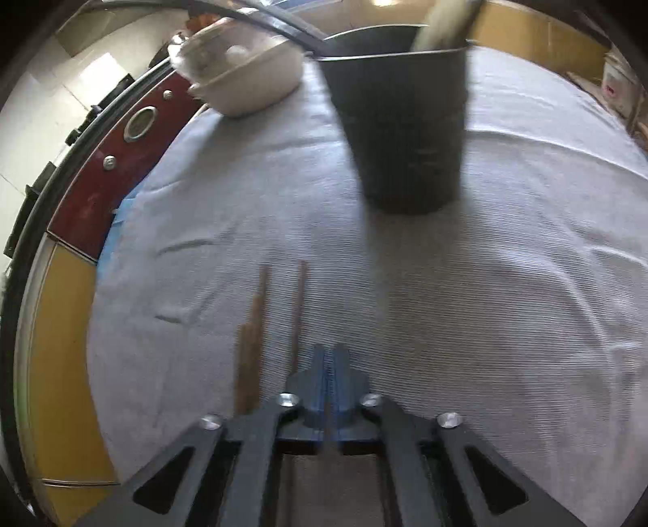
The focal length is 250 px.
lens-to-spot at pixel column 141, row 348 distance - 18.4 cm
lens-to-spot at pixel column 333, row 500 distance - 9.9 cm
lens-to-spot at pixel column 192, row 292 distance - 18.2 cm
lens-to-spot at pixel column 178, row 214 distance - 23.5 cm
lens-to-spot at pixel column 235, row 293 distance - 16.7 cm
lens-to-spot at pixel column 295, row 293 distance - 15.2 cm
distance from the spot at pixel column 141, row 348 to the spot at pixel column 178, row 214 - 15.0 cm
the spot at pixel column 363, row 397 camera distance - 8.4 cm
